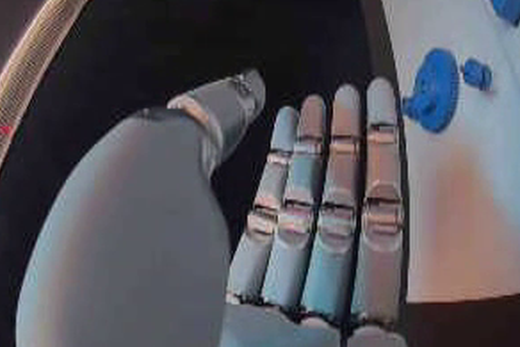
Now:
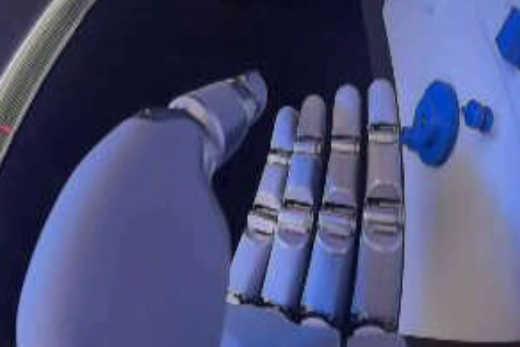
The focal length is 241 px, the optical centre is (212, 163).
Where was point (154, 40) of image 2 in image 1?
[150, 31]
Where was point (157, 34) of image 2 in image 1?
[154, 26]
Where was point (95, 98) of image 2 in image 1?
[93, 93]
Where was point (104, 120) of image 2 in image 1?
[103, 114]
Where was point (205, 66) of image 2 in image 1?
[203, 55]
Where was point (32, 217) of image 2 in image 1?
[35, 216]
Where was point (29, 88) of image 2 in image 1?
[26, 87]
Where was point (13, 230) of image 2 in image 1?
[15, 230]
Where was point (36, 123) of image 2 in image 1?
[35, 122]
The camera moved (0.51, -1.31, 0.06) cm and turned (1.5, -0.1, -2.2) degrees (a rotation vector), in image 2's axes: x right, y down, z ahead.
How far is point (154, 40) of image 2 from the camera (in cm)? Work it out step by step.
In image 1: (150, 31)
Lens distortion: too large to triangulate
Depth ≈ 106.3 cm
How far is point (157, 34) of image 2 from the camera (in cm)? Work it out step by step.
In image 1: (154, 26)
Lens distortion: too large to triangulate
Depth ≈ 106.8 cm
